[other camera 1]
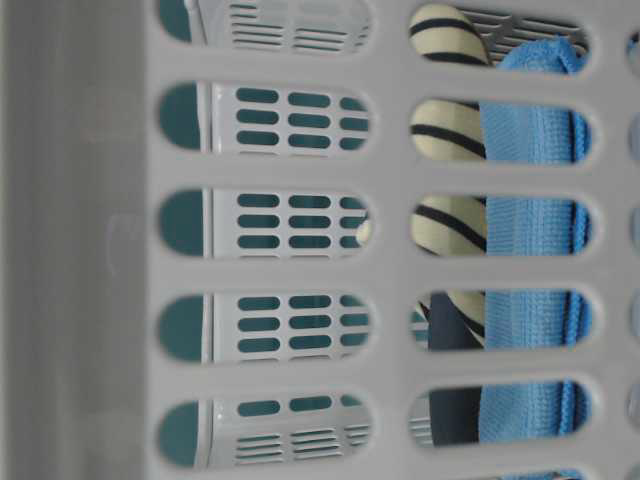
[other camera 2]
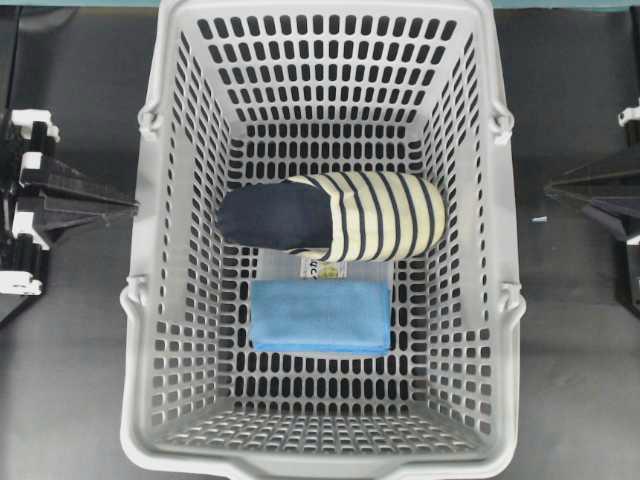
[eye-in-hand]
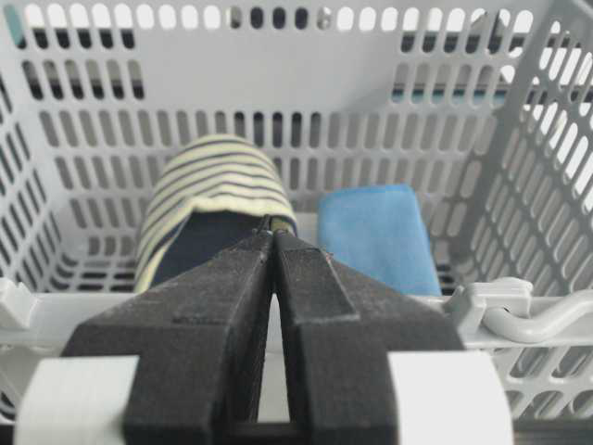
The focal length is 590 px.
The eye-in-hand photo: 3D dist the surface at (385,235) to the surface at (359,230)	0.020 m
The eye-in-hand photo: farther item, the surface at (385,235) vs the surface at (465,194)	the surface at (465,194)
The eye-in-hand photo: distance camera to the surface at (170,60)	0.419 m
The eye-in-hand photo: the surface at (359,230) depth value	0.433 m
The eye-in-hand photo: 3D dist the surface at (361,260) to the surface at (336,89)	0.131 m
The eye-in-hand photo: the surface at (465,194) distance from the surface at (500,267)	0.082 m
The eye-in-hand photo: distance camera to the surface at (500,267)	0.467 m
